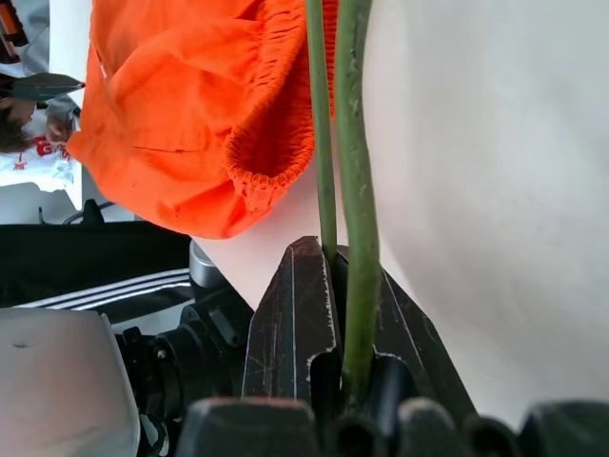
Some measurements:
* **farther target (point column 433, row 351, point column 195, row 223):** Point column 195, row 223
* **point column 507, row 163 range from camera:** 4.2 inches
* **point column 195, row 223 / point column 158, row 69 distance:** 3.3 inches
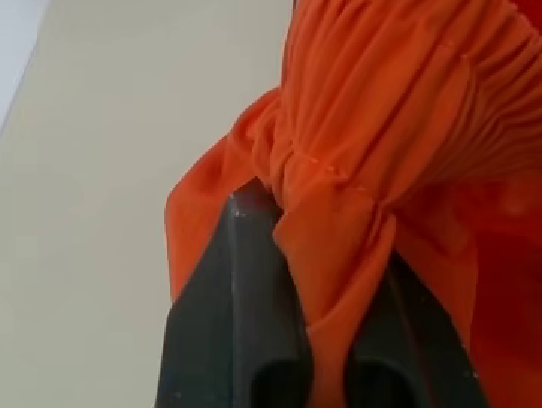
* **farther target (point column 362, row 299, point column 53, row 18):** Point column 53, row 18
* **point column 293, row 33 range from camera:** 2.9 inches
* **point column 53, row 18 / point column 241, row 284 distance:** 30.4 inches
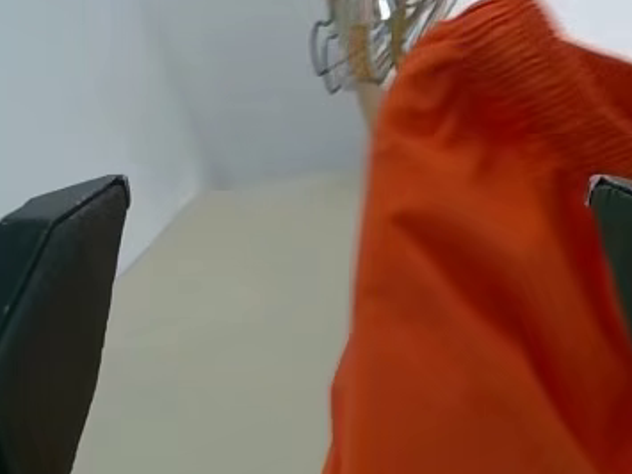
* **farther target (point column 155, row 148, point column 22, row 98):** Point column 155, row 148
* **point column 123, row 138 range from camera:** 33.2 inches
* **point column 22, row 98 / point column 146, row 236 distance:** 9.0 inches
